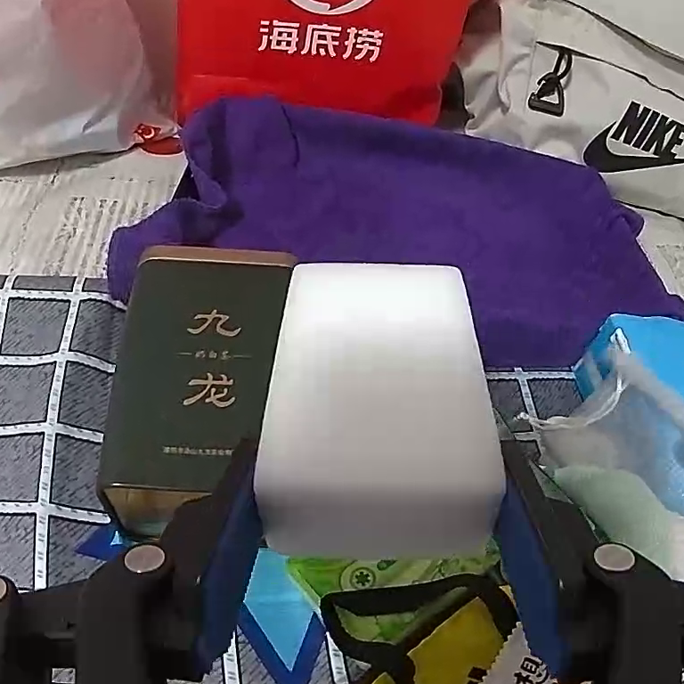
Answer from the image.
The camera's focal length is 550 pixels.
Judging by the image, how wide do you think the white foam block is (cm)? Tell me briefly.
Best guess: 5 cm.
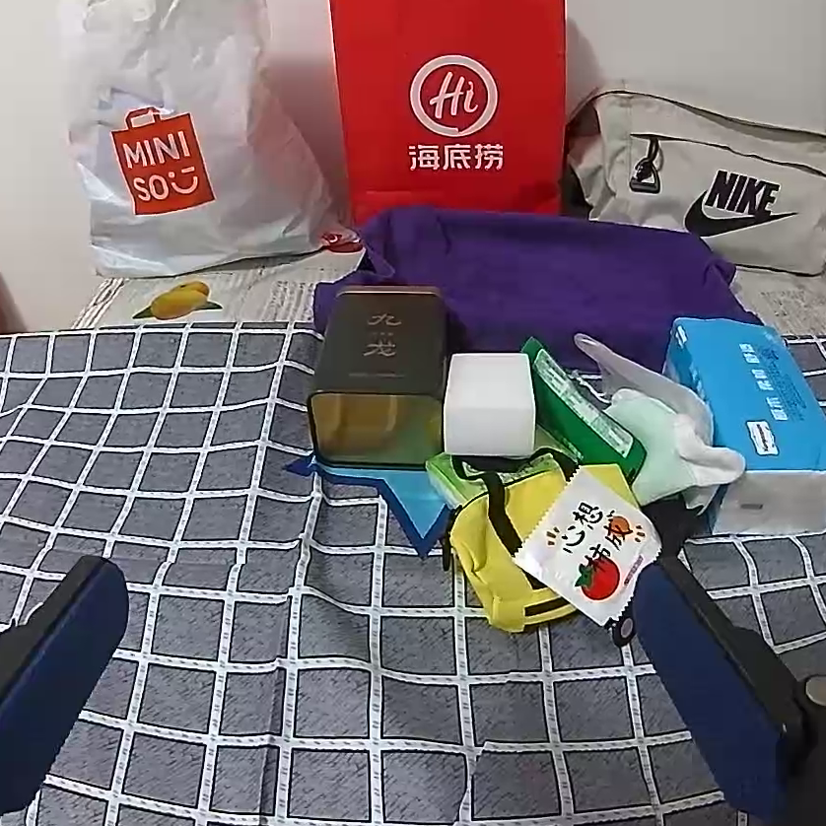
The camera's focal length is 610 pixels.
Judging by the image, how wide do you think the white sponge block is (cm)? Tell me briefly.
Best guess: 5 cm.
